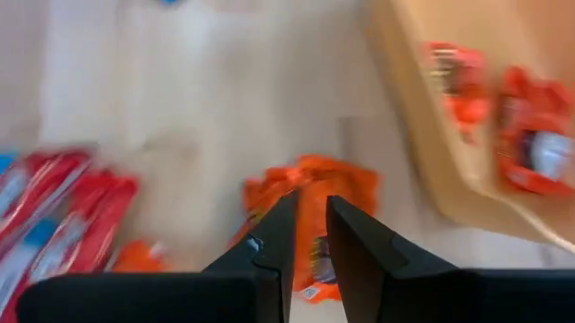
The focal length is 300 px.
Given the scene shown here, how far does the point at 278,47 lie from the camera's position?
203mm

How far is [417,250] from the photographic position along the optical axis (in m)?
0.066

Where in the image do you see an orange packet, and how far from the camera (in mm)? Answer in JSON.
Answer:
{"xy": [313, 213], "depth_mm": 163}

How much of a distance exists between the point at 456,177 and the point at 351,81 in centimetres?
9.2

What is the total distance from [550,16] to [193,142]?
0.845 feet

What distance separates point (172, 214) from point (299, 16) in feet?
0.513

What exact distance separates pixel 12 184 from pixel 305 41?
18.3cm

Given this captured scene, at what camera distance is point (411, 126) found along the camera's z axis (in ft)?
0.604

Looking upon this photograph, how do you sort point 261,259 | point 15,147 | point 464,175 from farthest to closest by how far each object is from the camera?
point 15,147, point 464,175, point 261,259

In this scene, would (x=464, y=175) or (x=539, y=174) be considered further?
(x=539, y=174)

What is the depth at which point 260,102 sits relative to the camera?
193 mm

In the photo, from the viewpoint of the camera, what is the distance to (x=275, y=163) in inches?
7.29

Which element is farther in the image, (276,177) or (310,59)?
(310,59)

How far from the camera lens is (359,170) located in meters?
0.187

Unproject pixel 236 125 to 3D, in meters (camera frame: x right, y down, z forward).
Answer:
(-0.032, -0.022, 0.187)

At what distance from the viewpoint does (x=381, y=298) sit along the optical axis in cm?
6.2

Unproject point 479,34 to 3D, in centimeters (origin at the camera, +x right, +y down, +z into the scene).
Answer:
(14.2, -9.4, 22.0)

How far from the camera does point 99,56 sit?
186 mm
